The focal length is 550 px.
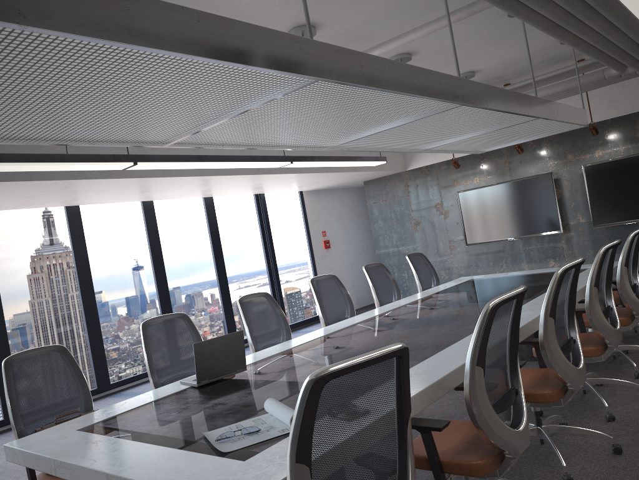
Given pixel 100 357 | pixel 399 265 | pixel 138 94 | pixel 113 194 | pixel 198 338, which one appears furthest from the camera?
pixel 399 265

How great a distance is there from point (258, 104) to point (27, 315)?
5296 mm

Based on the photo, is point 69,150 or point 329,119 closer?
point 329,119

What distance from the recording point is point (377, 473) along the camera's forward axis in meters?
1.85

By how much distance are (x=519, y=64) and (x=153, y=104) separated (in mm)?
5934

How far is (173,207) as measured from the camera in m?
8.63

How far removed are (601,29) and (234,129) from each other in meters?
3.11

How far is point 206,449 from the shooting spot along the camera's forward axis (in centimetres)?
230

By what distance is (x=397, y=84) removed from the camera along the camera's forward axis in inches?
128

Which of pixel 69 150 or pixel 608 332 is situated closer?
pixel 608 332

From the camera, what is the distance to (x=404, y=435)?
1.86 m

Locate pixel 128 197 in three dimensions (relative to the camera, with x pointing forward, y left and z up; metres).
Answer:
(7.35, 2.54, 0.56)

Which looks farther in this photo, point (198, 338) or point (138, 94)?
point (198, 338)

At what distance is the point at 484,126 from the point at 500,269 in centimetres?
464

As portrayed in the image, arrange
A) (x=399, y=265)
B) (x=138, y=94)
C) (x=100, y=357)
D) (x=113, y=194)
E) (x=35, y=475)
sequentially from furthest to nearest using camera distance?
(x=399, y=265), (x=100, y=357), (x=113, y=194), (x=35, y=475), (x=138, y=94)

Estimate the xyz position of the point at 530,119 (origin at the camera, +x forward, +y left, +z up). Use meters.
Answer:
(5.23, -2.00, 1.14)

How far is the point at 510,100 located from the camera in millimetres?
4610

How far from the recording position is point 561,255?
8.67m

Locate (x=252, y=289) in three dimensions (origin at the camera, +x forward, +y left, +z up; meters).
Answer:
(9.63, 1.17, -0.85)

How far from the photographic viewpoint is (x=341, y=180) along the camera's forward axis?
32.6ft

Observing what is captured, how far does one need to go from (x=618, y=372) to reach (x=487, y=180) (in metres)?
5.12

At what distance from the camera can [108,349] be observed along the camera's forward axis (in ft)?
24.7

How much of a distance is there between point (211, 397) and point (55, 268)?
488 cm
